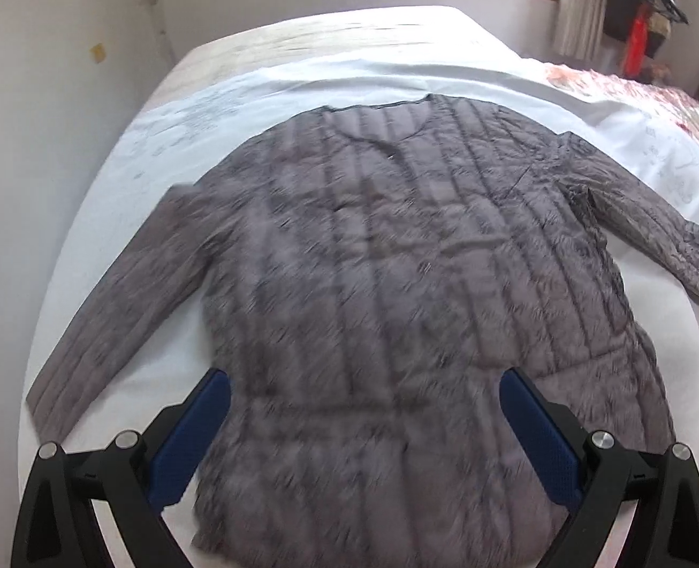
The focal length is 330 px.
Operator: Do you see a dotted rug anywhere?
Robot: No
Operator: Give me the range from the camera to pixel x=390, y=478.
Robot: 21.4 cm
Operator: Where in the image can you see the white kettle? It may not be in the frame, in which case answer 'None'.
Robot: None
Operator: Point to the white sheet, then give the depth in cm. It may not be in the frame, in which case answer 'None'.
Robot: x=471, y=75, 49.4 cm
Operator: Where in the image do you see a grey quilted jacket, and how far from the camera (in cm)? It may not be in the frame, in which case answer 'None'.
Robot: x=391, y=305, 28.2 cm
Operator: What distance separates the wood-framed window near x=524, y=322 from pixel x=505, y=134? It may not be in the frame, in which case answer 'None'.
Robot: None
